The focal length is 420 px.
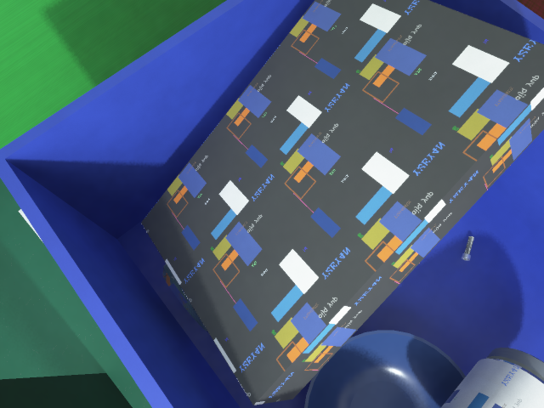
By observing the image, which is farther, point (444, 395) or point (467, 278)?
point (467, 278)

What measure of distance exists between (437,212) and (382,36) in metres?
0.145

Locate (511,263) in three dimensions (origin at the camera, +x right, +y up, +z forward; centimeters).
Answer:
(27.5, -6.8, 48.5)

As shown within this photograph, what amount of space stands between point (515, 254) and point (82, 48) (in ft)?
2.235

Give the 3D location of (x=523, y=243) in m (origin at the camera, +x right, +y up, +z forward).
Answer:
(0.293, -0.046, 0.493)

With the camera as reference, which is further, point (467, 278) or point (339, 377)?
point (467, 278)

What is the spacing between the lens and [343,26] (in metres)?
0.350

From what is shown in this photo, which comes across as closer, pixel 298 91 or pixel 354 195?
pixel 354 195

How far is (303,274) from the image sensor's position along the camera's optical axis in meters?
0.302

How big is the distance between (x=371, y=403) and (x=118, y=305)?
28.5 centimetres

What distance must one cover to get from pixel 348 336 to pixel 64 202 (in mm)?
277

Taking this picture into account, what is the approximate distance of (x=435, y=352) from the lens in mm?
413

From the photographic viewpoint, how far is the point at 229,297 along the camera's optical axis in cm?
33.2

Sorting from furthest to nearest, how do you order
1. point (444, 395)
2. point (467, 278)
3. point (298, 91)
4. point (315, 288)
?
point (467, 278) → point (444, 395) → point (298, 91) → point (315, 288)

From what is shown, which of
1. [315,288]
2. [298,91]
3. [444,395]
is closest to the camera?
[315,288]

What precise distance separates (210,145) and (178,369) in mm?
195

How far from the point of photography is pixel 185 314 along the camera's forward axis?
0.479 meters

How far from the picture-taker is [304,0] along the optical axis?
0.411m

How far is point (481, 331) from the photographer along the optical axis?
18.13 inches

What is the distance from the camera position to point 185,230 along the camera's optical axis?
380mm

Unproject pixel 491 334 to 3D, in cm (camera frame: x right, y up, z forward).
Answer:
(23.9, -14.2, 45.9)

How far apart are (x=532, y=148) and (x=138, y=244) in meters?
0.440

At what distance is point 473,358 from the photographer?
451 millimetres
